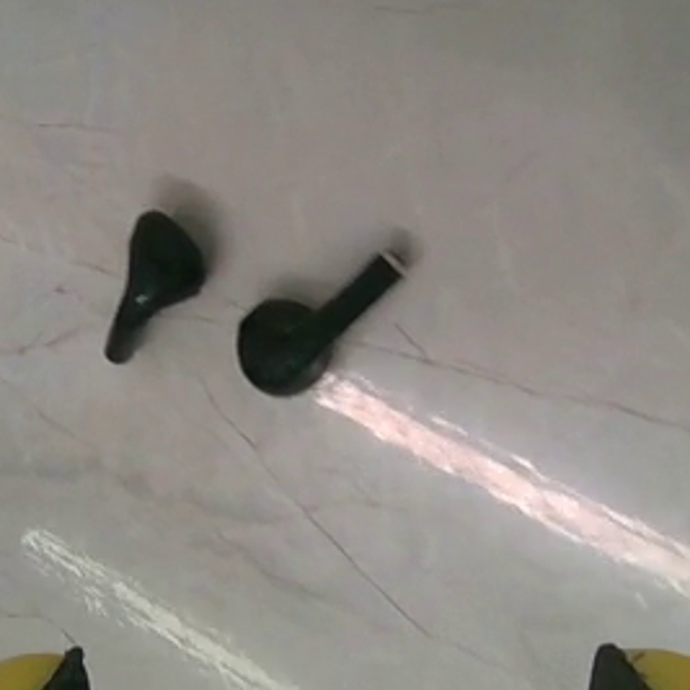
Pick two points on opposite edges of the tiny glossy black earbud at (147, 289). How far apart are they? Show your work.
True size: about 1.1 cm
Edges: (125, 284), (188, 299)
Apparent size = sqrt((188 - 125)^2 + (299 - 284)^2) = 65 px
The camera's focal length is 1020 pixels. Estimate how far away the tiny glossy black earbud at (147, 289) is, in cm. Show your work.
Distance from the camera = focal length * true size / apparent size = 1020 * 1.1 / 65 = 17.3 cm
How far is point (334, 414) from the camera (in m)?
0.17
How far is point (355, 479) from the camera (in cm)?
17.6
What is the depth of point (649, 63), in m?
0.14
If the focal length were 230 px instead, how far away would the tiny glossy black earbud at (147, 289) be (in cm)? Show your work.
Distance from the camera = focal length * true size / apparent size = 230 * 1.1 / 65 = 3.9 cm
